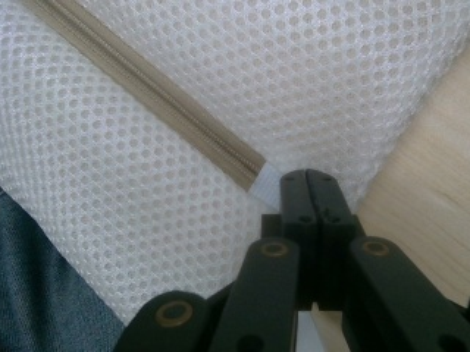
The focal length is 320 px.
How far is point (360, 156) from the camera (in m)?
0.100
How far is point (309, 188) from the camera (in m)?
0.083
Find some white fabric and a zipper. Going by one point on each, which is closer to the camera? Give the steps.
White fabric: pixel (312, 72), depth ≈ 10.0 cm
Zipper: pixel (65, 15), depth ≈ 12.6 cm
Compare the depths: 10.0 < 12.6
Closer to the camera: white fabric
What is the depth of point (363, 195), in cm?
10.6
